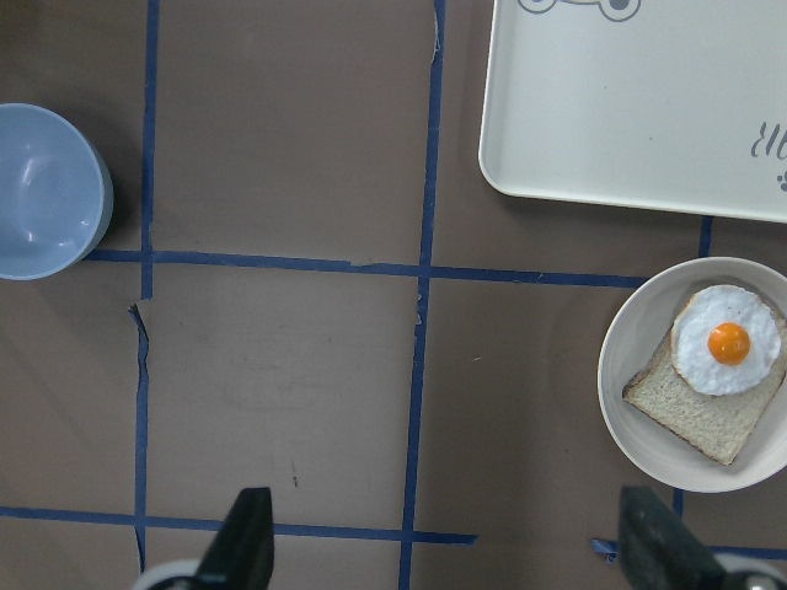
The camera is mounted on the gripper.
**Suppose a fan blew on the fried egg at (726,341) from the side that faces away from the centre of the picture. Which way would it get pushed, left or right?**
left

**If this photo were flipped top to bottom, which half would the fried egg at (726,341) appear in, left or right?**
right

